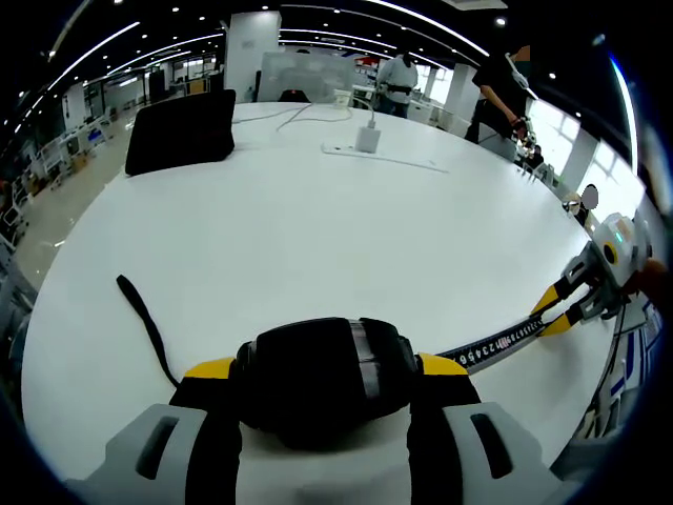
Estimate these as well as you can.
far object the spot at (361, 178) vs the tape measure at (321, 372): spot at (361, 178)
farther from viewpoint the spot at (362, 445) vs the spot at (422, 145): spot at (422, 145)
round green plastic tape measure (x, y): Not in view.
